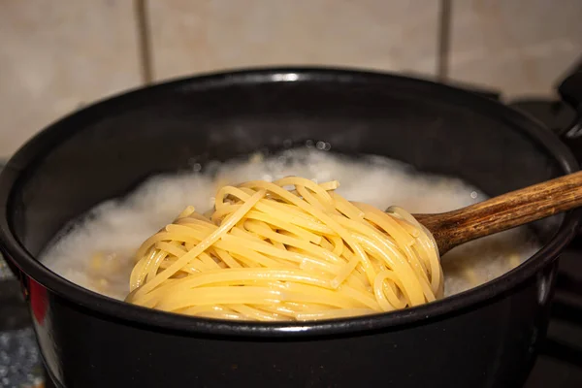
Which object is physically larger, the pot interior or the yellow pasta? The pot interior
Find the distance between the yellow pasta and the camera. 41.3 centimeters
